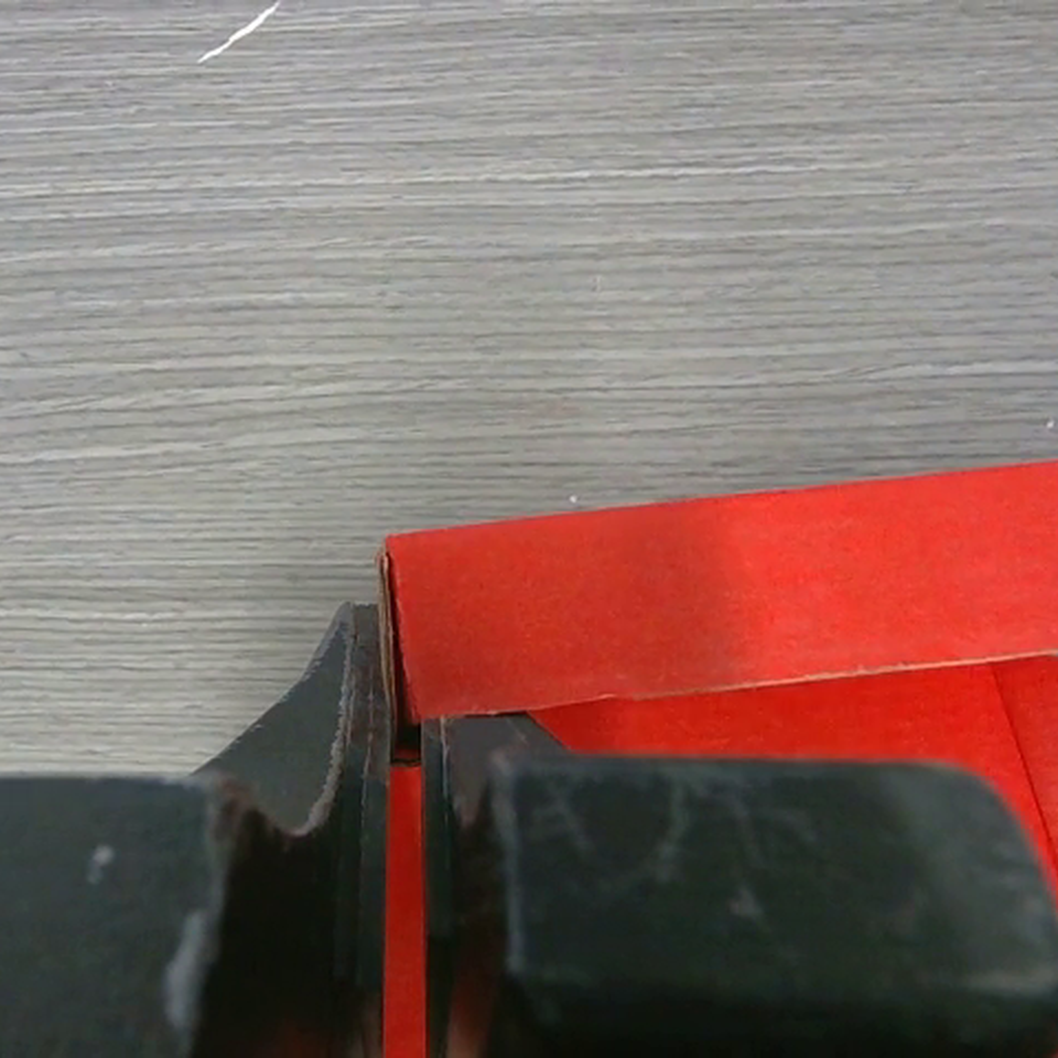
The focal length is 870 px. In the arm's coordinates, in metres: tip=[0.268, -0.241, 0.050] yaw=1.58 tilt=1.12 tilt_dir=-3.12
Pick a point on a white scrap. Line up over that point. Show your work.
White scrap: at (241, 31)
Where the gripper would land: (403, 639)
Offset right in the picture ~ -0.043 m
Offset up in the picture ~ 0.157 m
Picture right, in the arm's axes = (cos(yaw), sin(yaw)) = (cos(1.58), sin(1.58)) = (-0.009, 1.000)
Picture up, in the arm's axes = (-sin(yaw), cos(yaw)) = (-1.000, -0.009)
Move = offset right * picture right + offset up * picture up = -0.043 * (-0.009, 1.000) + 0.157 * (-1.000, -0.009) = (-0.157, -0.044) m
Goal = tip + move = (0.268, -0.241) + (-0.157, -0.044) = (0.111, -0.285) m
Distance to move = sqrt((-0.157)**2 + (-0.044)**2) = 0.163 m
Lined up already (within 0.02 m)? 0.163 >= 0.02, so no
